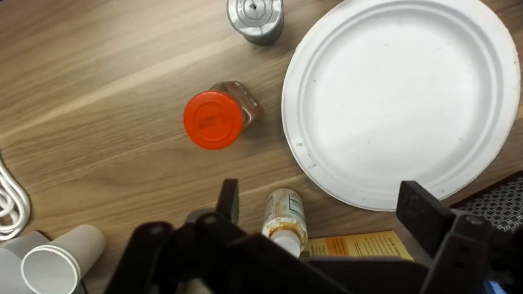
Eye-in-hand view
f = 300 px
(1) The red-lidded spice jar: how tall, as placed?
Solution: 10.8 centimetres
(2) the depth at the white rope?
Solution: 36.7 centimetres
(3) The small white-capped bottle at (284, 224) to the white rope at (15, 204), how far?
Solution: 33.8 centimetres
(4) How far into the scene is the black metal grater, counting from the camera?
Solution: 28.3 centimetres
